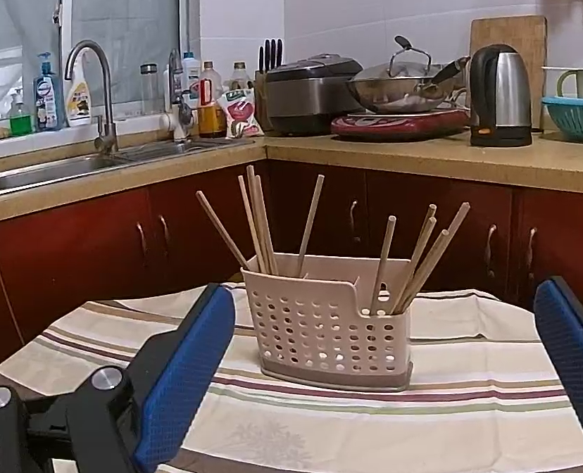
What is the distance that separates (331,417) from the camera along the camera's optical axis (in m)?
0.442

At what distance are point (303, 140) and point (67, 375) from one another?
903 millimetres

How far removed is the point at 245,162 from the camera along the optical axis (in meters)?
1.158

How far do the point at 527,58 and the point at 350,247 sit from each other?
745 mm

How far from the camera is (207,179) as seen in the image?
3.593 ft

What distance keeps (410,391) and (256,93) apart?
124.4 centimetres

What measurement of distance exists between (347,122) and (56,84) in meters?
1.001

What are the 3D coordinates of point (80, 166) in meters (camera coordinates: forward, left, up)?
(1.085, 0.592, 0.168)

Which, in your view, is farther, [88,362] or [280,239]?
[280,239]

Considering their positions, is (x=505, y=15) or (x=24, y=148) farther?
(x=24, y=148)

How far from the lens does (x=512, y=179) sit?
0.679m

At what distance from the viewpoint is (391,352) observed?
45.0cm

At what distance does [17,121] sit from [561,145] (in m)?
1.600

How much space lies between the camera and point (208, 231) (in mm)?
1127

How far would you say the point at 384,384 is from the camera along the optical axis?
470 mm

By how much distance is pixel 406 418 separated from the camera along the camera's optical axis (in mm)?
421

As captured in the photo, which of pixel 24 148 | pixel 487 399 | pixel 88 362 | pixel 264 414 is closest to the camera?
pixel 487 399

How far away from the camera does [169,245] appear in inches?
41.41

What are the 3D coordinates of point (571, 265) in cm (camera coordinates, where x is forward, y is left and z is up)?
(65.0, -48.8, -6.7)

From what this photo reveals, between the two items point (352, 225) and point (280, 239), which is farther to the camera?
point (280, 239)

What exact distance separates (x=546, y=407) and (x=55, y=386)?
0.606 m

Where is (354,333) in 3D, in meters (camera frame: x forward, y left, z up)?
(0.452, -0.064, -0.104)

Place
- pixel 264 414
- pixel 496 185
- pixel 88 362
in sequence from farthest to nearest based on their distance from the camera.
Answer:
pixel 496 185, pixel 88 362, pixel 264 414
